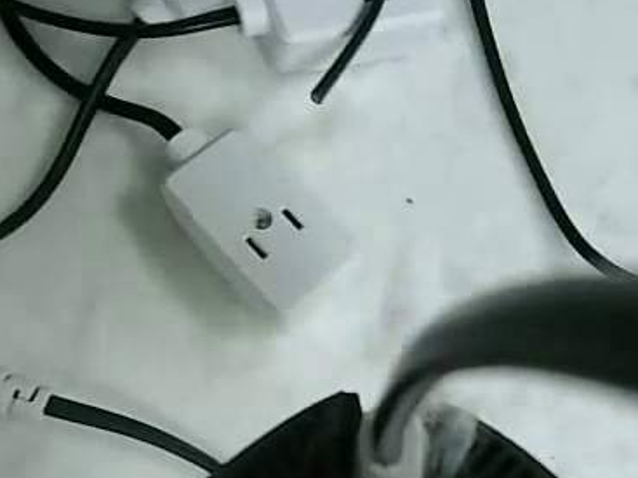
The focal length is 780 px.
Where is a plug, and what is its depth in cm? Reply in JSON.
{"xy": [266, 235], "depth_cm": 19.6}
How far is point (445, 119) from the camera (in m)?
0.237
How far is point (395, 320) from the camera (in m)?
0.222
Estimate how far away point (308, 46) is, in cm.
20.9
